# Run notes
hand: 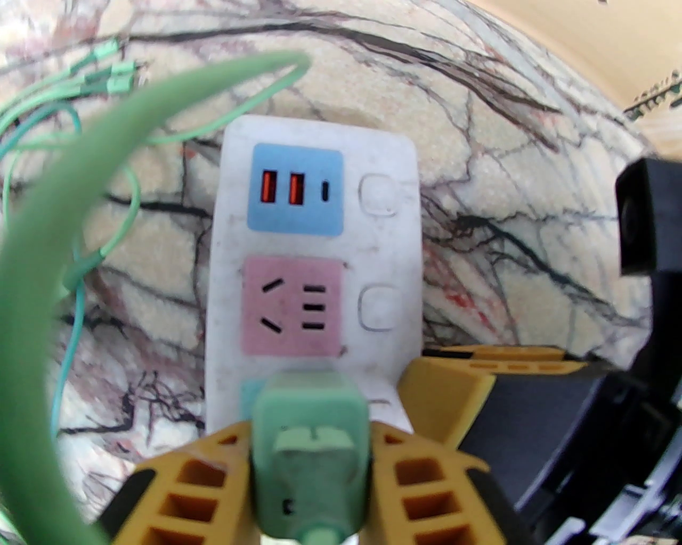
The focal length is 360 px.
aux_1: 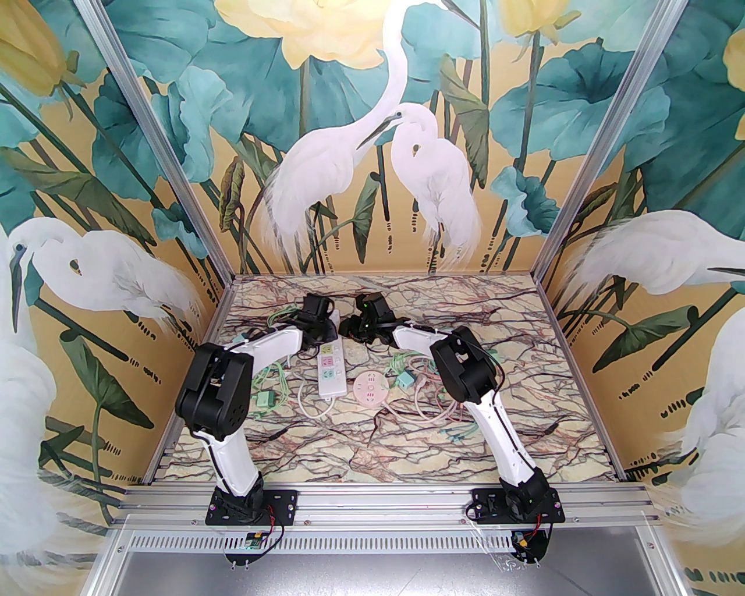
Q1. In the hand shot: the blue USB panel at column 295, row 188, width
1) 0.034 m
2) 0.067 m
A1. 1) 0.034 m

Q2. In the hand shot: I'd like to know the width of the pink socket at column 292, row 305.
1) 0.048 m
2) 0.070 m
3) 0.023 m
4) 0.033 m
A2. 4) 0.033 m

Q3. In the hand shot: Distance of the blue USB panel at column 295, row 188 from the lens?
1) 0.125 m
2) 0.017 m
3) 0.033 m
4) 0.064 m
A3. 1) 0.125 m

